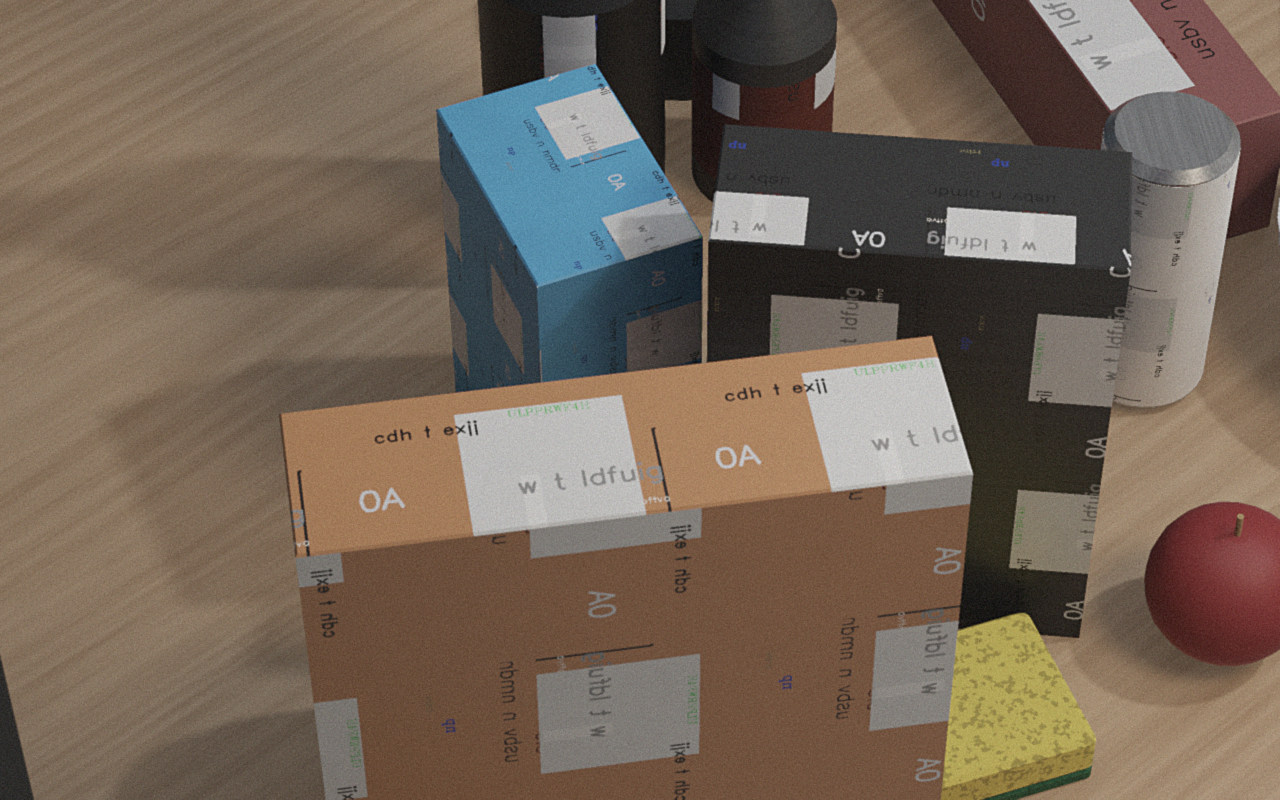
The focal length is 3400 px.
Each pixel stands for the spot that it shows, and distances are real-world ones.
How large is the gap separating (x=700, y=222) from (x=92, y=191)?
0.267 metres

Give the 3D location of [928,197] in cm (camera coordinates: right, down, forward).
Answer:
(10.1, -7.1, 119.3)

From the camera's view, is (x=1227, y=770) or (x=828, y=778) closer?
(x=828, y=778)

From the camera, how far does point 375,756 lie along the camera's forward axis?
105.4 centimetres

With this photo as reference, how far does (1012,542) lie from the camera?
1279 mm

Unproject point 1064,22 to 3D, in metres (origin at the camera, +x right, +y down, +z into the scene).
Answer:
(0.182, -0.162, 1.457)

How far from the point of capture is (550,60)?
135.7 cm

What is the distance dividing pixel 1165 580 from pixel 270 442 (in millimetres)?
369

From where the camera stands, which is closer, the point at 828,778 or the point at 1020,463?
the point at 828,778

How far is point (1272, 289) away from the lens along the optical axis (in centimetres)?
144.5

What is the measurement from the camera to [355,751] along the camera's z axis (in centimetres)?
105.0

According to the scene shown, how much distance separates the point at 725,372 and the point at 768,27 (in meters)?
0.410

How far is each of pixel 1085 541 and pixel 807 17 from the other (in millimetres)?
272

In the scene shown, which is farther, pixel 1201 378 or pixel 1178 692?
pixel 1201 378

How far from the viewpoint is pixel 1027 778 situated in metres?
1.257

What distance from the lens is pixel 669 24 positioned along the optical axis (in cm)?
149.5

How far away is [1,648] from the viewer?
1318mm

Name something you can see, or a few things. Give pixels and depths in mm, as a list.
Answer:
- can (1172, 239): 1322 mm
